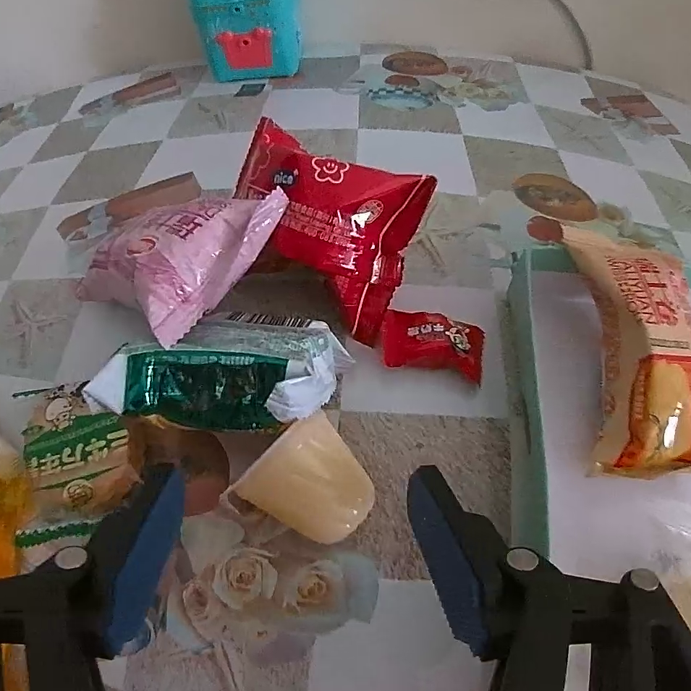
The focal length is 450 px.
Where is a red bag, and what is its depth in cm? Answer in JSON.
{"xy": [422, 341], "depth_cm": 16.3}
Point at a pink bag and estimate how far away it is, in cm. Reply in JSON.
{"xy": [169, 263], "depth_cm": 13.9}
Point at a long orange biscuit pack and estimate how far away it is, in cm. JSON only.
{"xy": [655, 422], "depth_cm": 11.2}
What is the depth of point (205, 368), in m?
0.127
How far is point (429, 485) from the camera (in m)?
0.093
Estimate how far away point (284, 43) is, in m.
0.278
